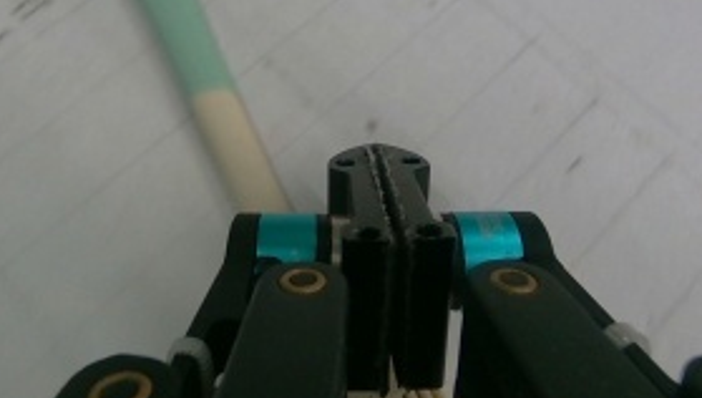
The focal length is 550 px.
> Does this frame include the pale wooden handle? Format: JSON
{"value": true}
> Is pixel 159,192 more than 10 inches from where the picture was taken? Format: JSON
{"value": false}
> how about pixel 446,31, is it farther than 2 inches from the camera
Format: JSON
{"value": true}
